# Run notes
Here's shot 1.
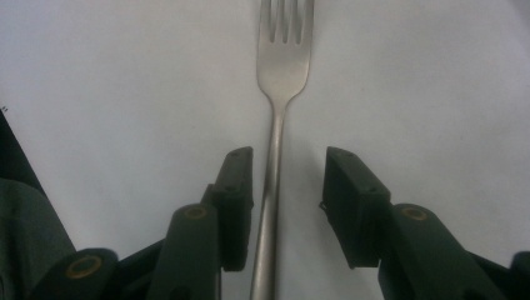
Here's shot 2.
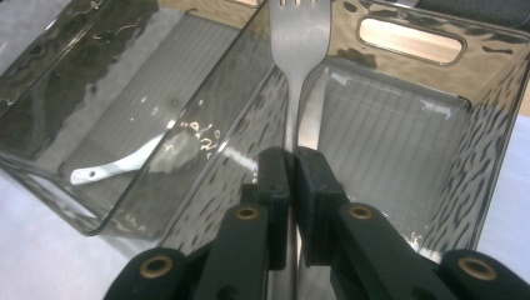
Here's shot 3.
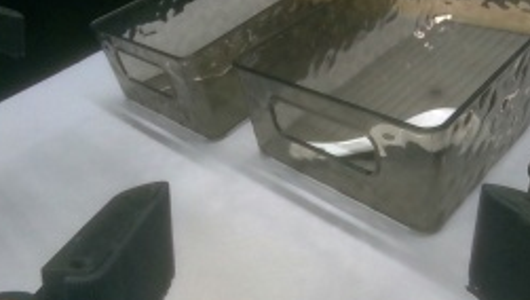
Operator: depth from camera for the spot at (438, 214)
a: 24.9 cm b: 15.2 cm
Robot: a
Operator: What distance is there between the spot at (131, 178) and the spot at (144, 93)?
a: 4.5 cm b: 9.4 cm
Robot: b
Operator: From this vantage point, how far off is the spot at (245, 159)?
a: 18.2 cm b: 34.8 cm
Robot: b
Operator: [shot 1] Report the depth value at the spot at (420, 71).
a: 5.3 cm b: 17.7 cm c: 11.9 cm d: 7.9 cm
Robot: c
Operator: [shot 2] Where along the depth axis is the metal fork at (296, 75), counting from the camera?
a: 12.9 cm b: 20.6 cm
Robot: a
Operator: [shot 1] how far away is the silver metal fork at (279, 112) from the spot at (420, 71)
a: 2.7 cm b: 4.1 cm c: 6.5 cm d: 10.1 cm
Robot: c
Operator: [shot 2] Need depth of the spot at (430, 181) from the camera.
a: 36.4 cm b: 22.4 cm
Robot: b
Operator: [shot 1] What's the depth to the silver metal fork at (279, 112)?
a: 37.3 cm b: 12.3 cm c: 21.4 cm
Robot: b
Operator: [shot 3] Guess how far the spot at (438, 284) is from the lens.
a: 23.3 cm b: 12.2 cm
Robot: a
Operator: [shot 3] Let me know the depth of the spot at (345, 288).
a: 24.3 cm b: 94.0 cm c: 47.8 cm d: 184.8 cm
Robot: a
